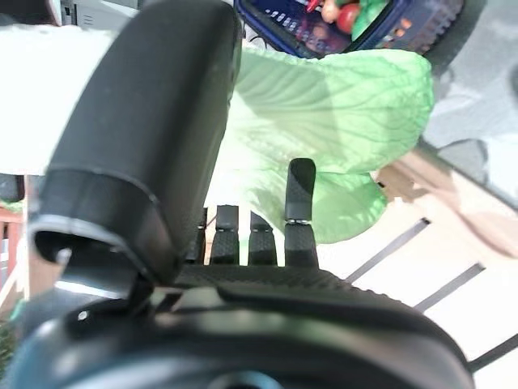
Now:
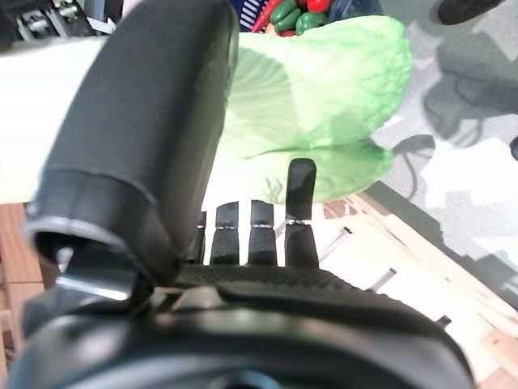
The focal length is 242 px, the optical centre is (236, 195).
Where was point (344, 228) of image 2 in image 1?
[420, 219]
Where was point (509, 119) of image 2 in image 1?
out of view
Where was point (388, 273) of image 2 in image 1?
[474, 271]
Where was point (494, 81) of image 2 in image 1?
out of view
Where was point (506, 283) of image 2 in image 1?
out of view
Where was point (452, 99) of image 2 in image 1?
out of view
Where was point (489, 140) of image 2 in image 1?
out of view
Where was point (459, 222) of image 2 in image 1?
out of view
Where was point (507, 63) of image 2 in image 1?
out of view
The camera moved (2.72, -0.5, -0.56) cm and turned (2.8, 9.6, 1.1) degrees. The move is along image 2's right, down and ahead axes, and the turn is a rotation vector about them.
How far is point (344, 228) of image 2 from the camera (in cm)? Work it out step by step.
Same point in image 1: (420, 219)
Lens distortion: small
Corrected for the turn = (420, 219) rotated by (-2.8, -9.6, -1.1) degrees = (364, 225)
Shift in x = 364 − 344 = 20 px
Pixels from centre = 364 − 236 = 128 px
Depth = (focal length × move right − pixels from centre × move ahead) ÷ shift = (242 × 2.72 − 128 × (-0.56)) ÷ 20 = (658.24 − (-71.68)) ÷ 20 = 729.92 ÷ 20 = 36.5 cm
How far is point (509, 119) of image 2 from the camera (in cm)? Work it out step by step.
Same point in image 1: out of view, so can't triangulate
Depth by eye ≈ 47.8 cm
